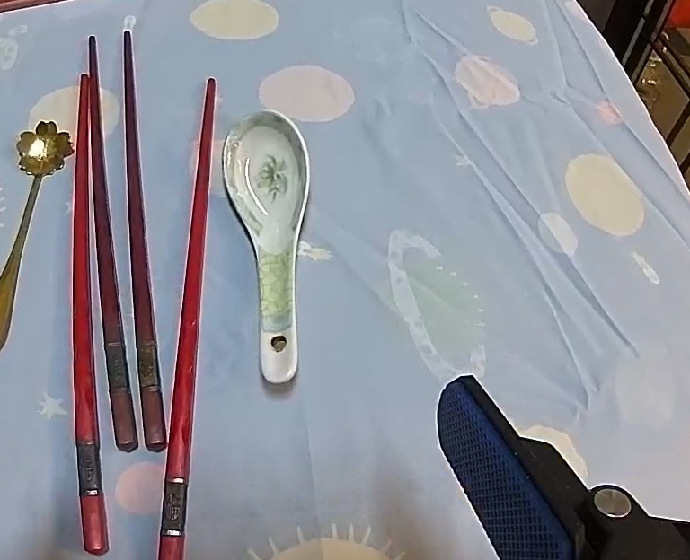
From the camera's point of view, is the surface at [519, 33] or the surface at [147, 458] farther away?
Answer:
surface at [519, 33]
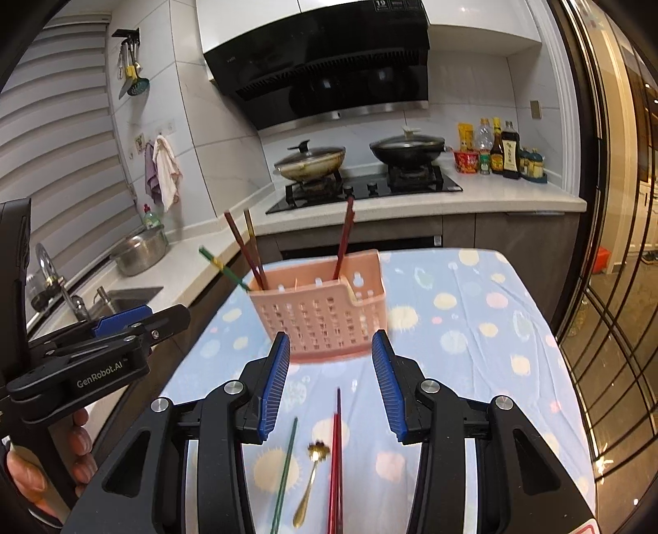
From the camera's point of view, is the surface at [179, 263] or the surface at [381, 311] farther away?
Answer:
surface at [179, 263]
